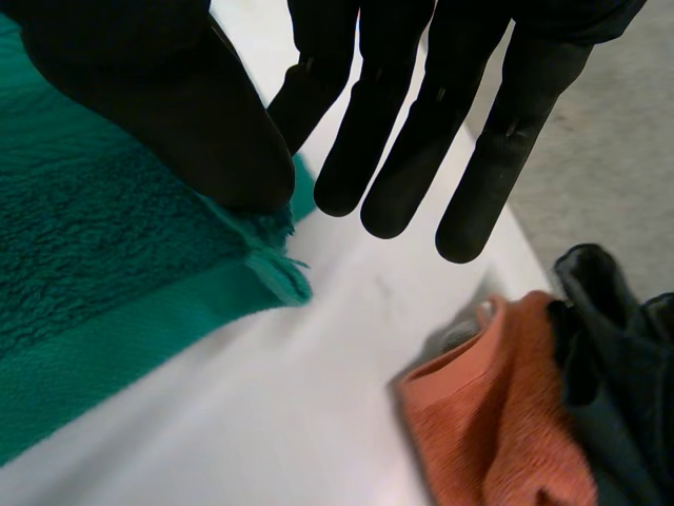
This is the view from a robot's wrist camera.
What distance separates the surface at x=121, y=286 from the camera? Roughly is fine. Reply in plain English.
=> About 150 mm from the camera.
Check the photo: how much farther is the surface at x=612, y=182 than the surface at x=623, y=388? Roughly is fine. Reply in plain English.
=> Around 344 mm deeper.
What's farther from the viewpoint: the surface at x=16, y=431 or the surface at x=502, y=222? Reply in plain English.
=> The surface at x=502, y=222 is further away.
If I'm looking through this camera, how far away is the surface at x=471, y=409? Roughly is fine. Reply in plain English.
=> I'd estimate 222 mm.
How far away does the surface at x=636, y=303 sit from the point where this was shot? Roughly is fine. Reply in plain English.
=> I'd say 255 mm.
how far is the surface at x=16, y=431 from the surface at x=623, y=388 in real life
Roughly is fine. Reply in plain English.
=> Around 234 mm.
